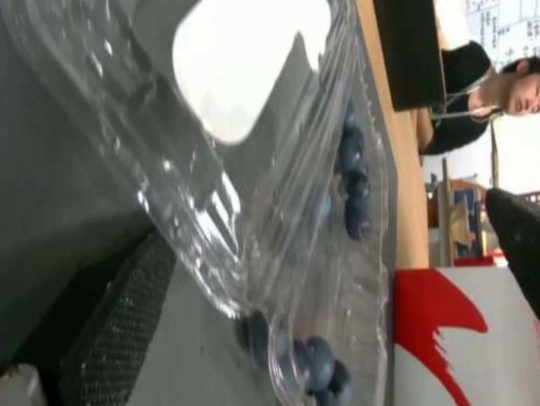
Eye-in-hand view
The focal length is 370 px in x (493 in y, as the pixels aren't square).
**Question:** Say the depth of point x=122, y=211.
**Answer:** I'd estimate 11.0 centimeters.

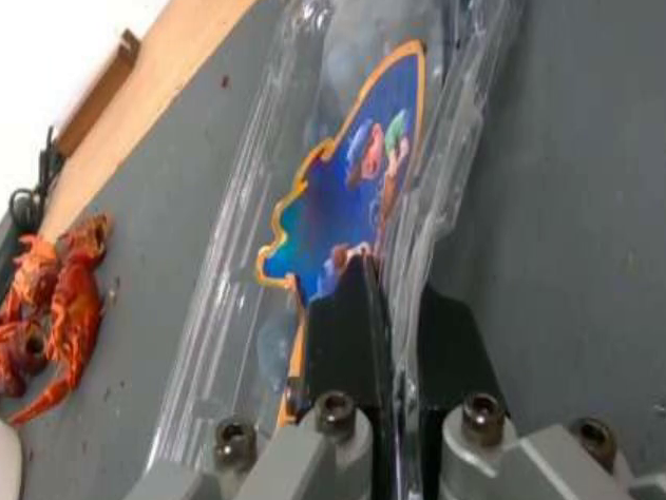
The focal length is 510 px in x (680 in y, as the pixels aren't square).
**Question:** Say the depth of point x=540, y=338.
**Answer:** I'd estimate 11.3 centimeters.

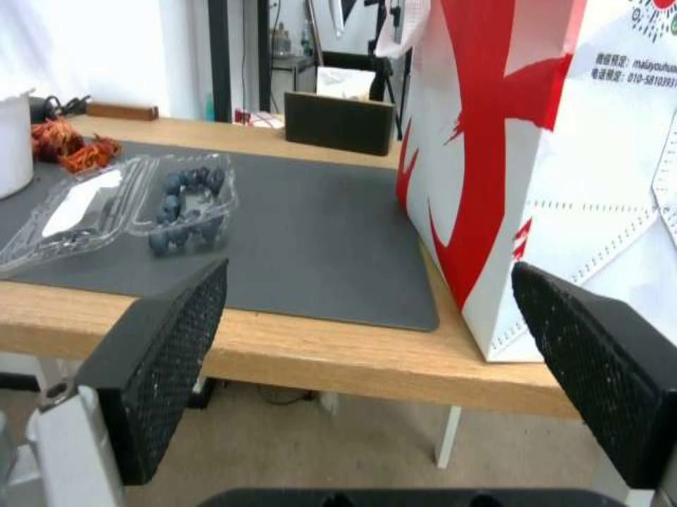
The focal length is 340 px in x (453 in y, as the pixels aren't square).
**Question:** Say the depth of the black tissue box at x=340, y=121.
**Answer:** I'd estimate 70.4 centimeters.

